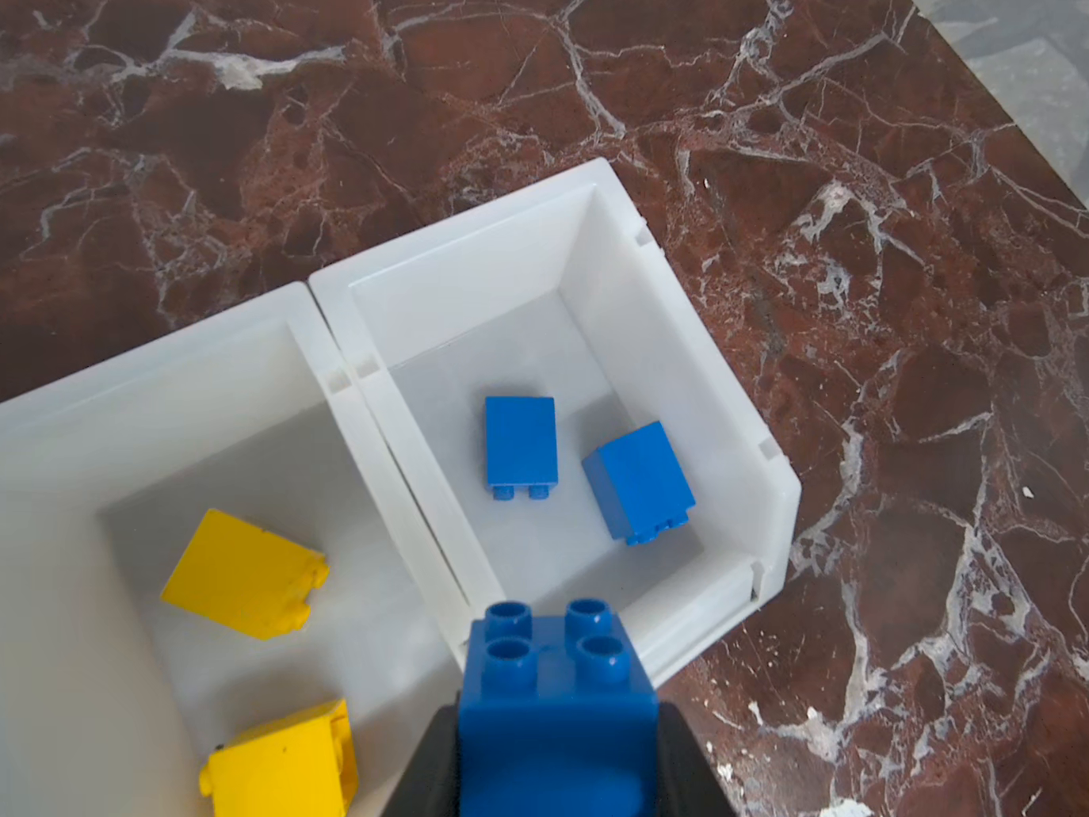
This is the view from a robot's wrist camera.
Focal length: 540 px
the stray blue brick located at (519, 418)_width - 3.1 cm
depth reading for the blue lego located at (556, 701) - 7.8 cm
